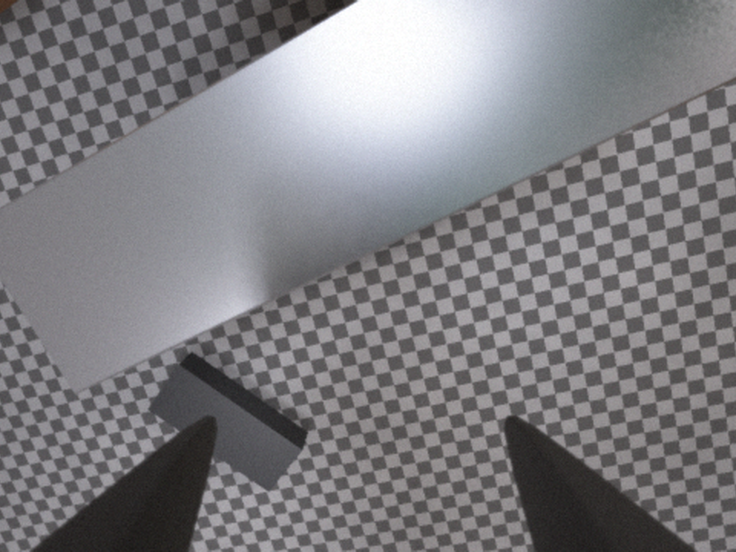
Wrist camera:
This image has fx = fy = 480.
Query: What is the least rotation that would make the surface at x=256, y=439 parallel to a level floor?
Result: 0 deg
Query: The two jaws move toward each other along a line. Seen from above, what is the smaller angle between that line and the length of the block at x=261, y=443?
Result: 37 deg
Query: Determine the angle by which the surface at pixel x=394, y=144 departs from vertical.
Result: 90 deg
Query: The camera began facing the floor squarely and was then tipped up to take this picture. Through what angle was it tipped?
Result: 13 deg
